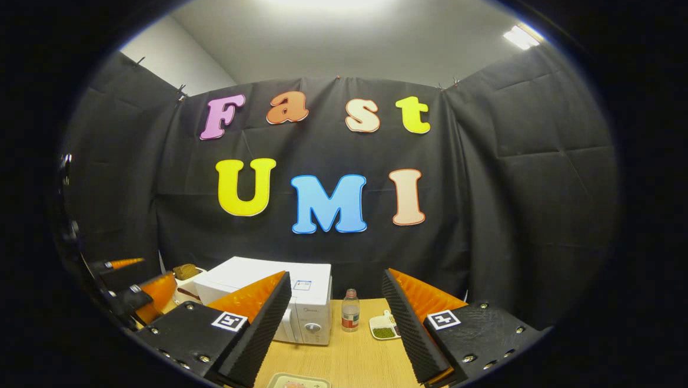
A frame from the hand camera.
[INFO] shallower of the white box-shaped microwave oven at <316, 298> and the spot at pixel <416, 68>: The white box-shaped microwave oven at <316, 298>
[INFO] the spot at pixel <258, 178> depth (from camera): 81.9 centimeters
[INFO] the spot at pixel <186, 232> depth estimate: 73.6 centimeters
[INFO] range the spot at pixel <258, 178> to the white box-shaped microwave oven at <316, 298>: 65.8 centimeters
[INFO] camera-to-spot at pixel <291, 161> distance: 84.7 centimeters
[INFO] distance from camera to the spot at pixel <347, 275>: 80.8 centimeters
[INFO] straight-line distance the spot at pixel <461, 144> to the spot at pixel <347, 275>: 95.3 centimeters
